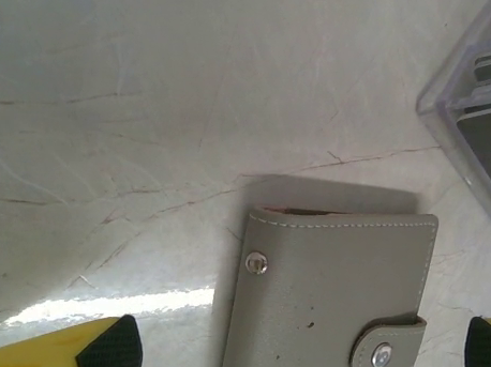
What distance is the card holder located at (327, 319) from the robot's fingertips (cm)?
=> About 4.9 centimeters.
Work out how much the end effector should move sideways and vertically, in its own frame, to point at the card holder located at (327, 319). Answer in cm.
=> Right 0.9 centimeters; down 3.0 centimeters.
